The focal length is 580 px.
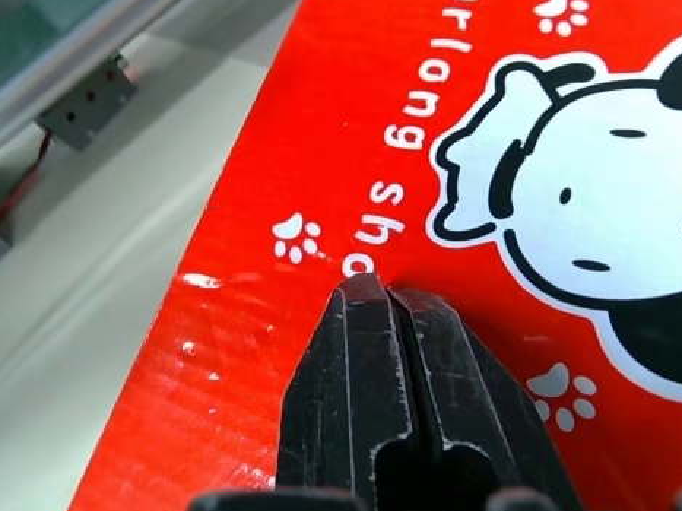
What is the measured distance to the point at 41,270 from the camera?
1.016ft

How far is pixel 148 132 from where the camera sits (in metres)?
0.346

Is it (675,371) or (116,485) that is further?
(116,485)

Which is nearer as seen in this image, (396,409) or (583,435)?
(396,409)

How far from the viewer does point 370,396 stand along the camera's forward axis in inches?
2.54

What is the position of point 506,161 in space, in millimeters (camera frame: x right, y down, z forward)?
(32, -18, 111)

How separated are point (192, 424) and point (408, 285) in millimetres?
50

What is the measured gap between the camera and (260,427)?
108 millimetres

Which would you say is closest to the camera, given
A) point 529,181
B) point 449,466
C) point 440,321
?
point 449,466

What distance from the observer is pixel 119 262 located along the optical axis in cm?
28.5

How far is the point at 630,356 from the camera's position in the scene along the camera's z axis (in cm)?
9.1

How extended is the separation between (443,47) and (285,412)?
8.9cm

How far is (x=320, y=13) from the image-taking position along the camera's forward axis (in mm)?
139

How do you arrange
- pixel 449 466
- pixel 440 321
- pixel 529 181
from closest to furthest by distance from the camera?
pixel 449 466
pixel 440 321
pixel 529 181

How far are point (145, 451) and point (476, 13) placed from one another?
114mm

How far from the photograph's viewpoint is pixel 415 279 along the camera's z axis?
0.110 m

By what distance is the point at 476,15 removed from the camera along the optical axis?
0.124m

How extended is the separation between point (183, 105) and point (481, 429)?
321 millimetres

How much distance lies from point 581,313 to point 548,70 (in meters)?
0.050

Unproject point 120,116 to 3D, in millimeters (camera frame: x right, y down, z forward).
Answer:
(-141, -89, 371)

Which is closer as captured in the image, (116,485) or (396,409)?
(396,409)

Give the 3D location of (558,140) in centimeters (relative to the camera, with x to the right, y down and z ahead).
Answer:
(4.1, -2.1, 10.8)

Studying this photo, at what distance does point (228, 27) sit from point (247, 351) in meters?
0.315
